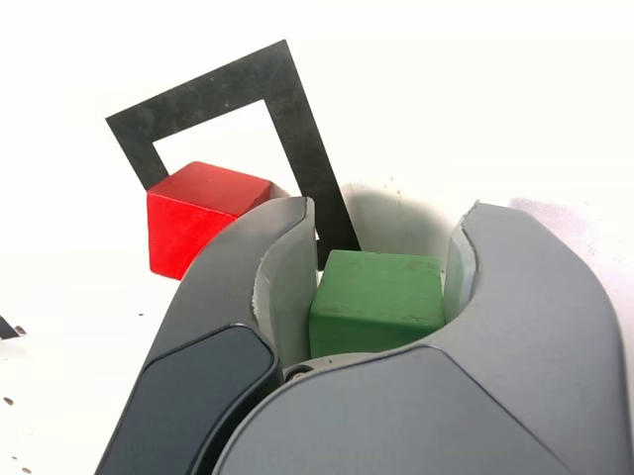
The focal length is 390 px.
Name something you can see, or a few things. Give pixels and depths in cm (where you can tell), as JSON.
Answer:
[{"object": "green cube", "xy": [375, 299]}, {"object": "red cube", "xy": [201, 213], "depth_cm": 14.9}]

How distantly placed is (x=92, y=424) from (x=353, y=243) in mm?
289

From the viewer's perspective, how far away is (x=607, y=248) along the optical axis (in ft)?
0.537

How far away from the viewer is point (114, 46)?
0.166 m

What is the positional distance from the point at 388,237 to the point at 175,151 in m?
0.109

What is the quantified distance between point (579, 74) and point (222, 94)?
137mm

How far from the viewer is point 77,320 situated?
0.851ft

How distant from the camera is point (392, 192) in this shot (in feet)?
0.563

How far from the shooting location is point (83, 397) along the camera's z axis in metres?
0.305

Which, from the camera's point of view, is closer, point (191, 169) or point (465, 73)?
point (465, 73)

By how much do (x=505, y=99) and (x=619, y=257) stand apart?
8.7 centimetres

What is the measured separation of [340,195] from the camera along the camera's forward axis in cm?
17.7

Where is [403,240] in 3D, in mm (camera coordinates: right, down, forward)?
(42, 1, 182)

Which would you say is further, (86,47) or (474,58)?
(86,47)

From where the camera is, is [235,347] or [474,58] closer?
[235,347]

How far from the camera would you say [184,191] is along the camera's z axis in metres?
0.156

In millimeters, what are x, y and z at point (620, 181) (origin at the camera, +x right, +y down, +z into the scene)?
(120, -22, 150)

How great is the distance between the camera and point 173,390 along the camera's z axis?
0.211ft
